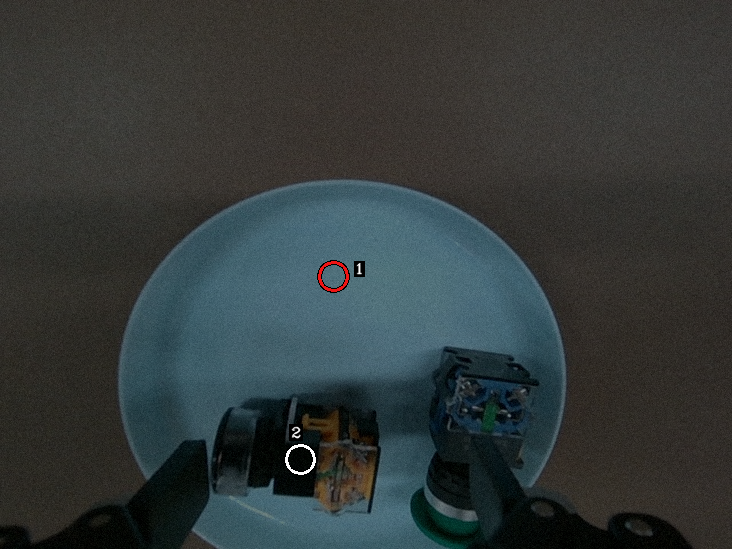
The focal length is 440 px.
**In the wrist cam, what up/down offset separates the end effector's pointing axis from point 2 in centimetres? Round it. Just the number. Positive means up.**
-1

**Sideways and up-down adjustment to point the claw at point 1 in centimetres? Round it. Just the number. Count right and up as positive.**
[-1, 6]

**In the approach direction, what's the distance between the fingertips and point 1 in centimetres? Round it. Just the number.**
3

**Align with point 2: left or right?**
left

